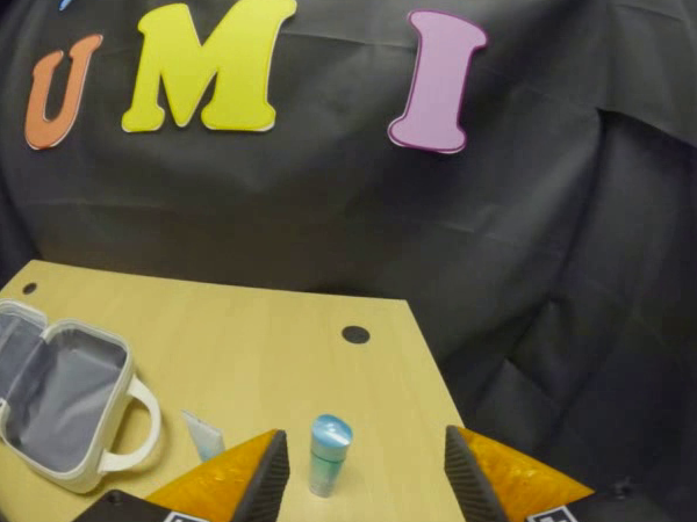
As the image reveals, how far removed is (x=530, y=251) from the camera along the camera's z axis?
33.76 inches

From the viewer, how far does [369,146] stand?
70.6 cm

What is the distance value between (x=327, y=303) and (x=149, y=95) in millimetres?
624

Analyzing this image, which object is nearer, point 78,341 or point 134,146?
point 78,341

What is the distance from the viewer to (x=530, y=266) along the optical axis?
881mm

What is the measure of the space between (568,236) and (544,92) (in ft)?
1.353

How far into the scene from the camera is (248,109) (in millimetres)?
650

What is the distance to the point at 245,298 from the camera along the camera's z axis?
776mm

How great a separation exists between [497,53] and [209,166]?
0.630 m

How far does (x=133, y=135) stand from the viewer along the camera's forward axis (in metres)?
0.636

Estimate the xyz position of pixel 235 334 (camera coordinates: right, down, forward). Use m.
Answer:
(-0.207, 0.147, 0.661)

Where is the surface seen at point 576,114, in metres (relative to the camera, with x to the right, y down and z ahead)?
(0.517, -0.406, 0.711)

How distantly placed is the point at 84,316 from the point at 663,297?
1.223m

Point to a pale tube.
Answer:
[202, 433]

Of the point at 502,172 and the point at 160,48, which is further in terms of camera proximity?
the point at 502,172

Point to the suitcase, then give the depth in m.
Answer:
[51, 392], 0.367 m

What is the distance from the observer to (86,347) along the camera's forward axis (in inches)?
17.82

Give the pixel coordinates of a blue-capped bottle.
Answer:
(327,454)

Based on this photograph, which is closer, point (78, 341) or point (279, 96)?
point (78, 341)

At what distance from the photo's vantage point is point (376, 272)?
838mm
